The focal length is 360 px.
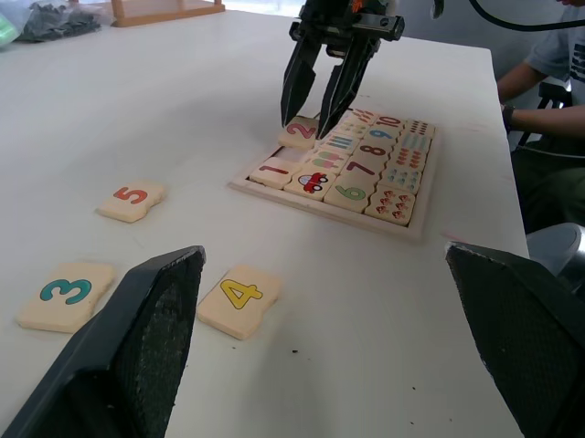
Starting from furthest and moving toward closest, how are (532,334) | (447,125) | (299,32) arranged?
(447,125), (299,32), (532,334)

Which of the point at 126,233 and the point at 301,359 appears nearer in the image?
the point at 301,359

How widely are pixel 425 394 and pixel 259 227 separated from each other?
0.120m

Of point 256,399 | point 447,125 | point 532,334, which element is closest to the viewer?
point 532,334

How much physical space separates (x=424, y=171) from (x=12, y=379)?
27.2 cm

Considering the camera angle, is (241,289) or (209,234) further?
(209,234)

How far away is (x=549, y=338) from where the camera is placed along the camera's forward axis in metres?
0.063

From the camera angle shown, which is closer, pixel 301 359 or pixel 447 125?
pixel 301 359

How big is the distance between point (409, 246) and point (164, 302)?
166mm

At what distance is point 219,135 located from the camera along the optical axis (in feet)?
0.993

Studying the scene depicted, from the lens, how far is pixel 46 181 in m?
0.226

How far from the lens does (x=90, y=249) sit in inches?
7.20

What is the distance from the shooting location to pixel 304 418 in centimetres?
12.7

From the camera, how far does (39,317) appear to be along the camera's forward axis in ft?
0.484

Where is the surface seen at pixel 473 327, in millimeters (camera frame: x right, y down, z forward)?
(46, 28, 91)

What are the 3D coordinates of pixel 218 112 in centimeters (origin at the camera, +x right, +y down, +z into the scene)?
(-7.2, -10.1, 34.3)

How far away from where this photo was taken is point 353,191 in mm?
245

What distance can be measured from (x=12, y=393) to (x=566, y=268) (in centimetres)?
48.3

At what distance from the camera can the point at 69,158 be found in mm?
251

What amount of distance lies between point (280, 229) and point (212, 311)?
69mm

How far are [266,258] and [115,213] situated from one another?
9.4cm

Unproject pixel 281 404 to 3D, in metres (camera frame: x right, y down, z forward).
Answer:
(-0.004, 0.068, 0.130)

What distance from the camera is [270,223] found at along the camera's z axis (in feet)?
0.704
